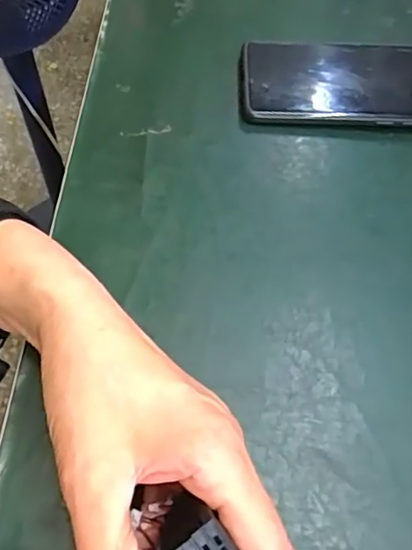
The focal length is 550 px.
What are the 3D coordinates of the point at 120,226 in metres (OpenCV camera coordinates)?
(-0.051, -0.030, 0.323)

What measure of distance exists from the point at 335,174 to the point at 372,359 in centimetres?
12.1

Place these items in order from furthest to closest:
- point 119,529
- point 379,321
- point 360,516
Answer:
point 379,321 → point 360,516 → point 119,529

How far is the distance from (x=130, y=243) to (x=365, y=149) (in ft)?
0.546

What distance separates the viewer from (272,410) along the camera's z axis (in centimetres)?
28.0

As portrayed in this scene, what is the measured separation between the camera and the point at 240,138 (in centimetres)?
36.2

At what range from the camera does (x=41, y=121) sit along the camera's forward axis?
71.3 centimetres

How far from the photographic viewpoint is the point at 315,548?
255 mm

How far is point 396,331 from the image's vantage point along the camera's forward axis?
0.995 ft

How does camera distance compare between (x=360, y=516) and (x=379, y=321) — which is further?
(x=379, y=321)

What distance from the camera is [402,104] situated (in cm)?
36.6

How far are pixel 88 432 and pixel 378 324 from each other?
0.169 m

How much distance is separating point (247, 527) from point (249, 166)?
0.215 meters

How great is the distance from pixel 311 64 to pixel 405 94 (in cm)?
6.7

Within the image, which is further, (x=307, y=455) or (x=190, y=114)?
(x=190, y=114)

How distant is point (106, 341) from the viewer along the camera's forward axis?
224 mm

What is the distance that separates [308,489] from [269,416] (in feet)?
0.116

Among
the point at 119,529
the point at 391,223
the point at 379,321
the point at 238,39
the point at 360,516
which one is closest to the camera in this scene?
the point at 119,529

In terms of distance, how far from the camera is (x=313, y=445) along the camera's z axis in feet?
0.903

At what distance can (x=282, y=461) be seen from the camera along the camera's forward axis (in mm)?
271

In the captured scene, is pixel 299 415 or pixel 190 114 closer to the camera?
pixel 299 415

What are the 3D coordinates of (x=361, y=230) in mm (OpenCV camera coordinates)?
(92, -28, 332)

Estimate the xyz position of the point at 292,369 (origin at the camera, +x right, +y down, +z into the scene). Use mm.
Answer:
(43, 46, 288)
